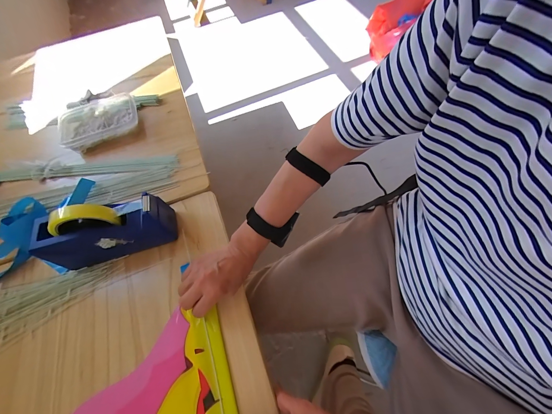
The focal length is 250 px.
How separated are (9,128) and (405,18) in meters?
1.753

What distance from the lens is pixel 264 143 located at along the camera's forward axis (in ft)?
4.256

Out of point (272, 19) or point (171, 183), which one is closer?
point (171, 183)

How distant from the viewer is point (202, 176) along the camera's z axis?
21.25 inches

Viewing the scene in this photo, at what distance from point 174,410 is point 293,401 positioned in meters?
0.170

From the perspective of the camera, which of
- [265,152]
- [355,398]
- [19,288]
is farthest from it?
[265,152]

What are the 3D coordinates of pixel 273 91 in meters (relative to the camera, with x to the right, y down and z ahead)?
(-0.015, -0.638, 1.401)

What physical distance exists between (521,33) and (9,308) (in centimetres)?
72.9

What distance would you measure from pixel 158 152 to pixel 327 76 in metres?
1.190

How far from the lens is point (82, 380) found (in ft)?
1.281

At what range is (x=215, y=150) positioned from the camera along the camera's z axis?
1301 millimetres

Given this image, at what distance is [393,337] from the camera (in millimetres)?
407

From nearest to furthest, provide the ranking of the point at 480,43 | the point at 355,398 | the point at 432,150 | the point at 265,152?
the point at 480,43 < the point at 432,150 < the point at 355,398 < the point at 265,152

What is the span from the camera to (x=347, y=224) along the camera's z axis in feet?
1.540

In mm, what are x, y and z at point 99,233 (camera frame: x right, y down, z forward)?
(-288, 44, 415)

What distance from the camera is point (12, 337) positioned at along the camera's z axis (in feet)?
1.385

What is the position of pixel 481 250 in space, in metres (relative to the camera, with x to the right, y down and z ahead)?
(0.189, 0.040, 0.234)

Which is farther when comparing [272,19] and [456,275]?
[272,19]

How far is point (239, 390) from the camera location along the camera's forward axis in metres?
0.368

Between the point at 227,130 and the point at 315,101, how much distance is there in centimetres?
60.2

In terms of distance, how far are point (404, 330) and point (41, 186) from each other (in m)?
0.776

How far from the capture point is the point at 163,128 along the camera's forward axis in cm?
62.8

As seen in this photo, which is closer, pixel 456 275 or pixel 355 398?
pixel 456 275
